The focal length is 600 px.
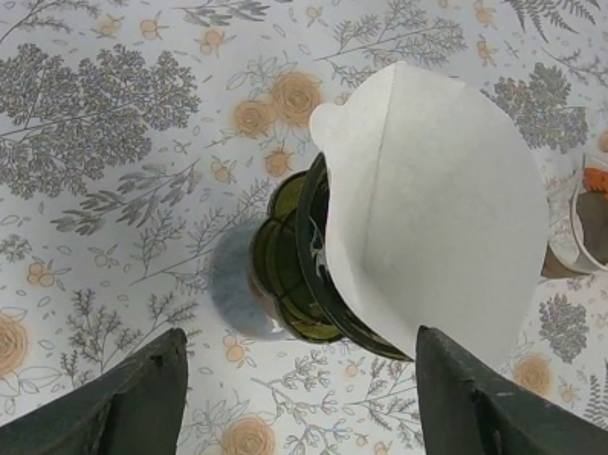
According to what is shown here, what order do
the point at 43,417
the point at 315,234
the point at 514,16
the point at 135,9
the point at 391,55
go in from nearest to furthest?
the point at 43,417 < the point at 315,234 < the point at 135,9 < the point at 391,55 < the point at 514,16

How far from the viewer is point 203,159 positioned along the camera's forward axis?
1.458 ft

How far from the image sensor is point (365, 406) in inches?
17.99

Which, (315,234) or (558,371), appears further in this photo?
(558,371)

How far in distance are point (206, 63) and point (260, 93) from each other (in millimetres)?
46

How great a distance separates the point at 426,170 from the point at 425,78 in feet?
0.118

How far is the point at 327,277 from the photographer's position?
0.750ft

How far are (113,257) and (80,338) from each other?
0.191 feet

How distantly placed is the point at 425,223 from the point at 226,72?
28.1 centimetres

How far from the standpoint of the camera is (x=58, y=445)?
0.077 m

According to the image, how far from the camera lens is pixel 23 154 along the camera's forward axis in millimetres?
400

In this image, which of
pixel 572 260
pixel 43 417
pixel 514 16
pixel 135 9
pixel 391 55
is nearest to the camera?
pixel 43 417

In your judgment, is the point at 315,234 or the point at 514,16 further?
the point at 514,16

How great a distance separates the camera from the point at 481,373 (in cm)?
11.1

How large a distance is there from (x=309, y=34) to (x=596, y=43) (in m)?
0.319

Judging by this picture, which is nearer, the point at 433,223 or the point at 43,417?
the point at 43,417

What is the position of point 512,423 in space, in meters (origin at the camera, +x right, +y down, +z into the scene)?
(0.030, 0.028, 0.085)

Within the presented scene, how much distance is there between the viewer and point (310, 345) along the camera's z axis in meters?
0.449

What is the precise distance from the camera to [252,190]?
45.4 centimetres

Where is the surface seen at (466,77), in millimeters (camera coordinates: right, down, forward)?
(147, -135, 547)

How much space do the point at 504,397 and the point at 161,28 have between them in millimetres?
417

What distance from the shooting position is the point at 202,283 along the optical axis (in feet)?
1.403

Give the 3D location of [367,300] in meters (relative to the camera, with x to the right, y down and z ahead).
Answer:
(0.023, 0.027, 0.219)
